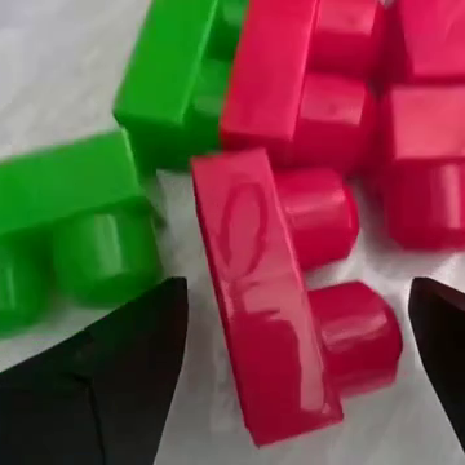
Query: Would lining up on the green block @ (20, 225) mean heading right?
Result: Nope
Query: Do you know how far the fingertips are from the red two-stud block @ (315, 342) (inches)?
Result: 0.9
